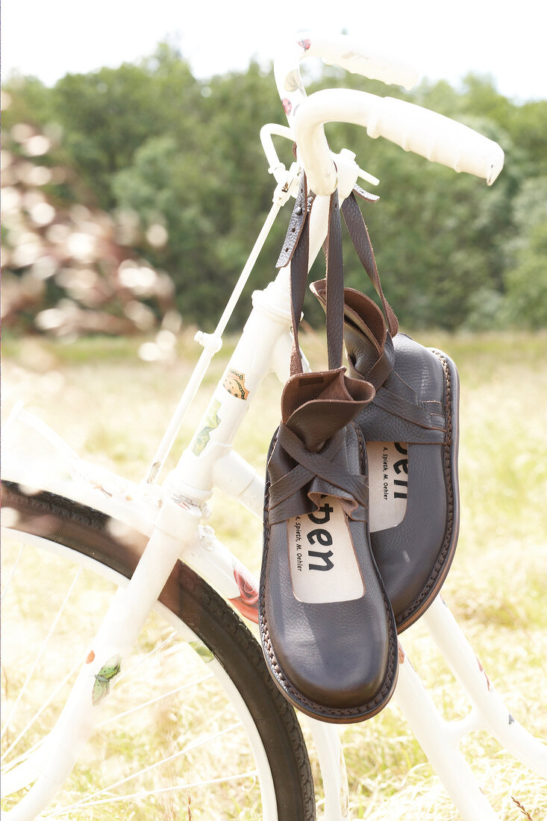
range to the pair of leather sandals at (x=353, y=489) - 32 inches
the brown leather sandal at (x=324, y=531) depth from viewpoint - 33 inches
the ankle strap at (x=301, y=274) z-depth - 32 inches
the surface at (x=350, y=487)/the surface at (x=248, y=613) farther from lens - the surface at (x=248, y=613)
